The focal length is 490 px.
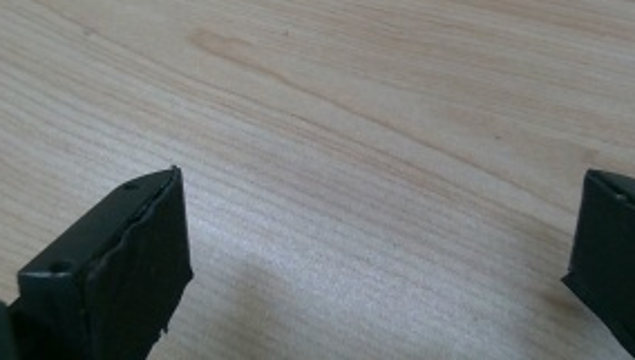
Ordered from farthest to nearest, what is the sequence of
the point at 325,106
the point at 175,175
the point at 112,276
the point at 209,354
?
1. the point at 325,106
2. the point at 209,354
3. the point at 175,175
4. the point at 112,276

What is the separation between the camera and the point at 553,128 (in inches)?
4.79

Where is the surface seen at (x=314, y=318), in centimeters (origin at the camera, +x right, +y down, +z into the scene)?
(-0.1, 3.2, 11.2)

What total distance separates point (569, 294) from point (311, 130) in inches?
2.89

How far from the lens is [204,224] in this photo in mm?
124

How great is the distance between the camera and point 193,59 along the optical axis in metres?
0.145

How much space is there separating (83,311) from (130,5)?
0.401 feet

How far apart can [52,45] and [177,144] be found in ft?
0.196

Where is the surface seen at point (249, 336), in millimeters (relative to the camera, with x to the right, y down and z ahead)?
(-15, 36, 112)

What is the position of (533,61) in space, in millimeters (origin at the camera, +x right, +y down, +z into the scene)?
(59, -33, 130)

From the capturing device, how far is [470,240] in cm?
11.4

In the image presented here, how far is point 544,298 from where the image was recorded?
0.107 m

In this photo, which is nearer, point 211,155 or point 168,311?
point 168,311

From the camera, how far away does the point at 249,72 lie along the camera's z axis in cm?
14.1

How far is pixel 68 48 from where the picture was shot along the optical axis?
154 millimetres

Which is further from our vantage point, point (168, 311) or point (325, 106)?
point (325, 106)

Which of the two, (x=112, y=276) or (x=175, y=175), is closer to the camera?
(x=112, y=276)

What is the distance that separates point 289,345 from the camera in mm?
110

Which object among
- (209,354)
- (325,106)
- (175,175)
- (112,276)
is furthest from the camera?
(325,106)

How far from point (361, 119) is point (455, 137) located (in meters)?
0.025

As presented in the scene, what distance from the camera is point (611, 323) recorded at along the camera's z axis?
0.083 metres

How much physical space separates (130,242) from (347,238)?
0.184 feet
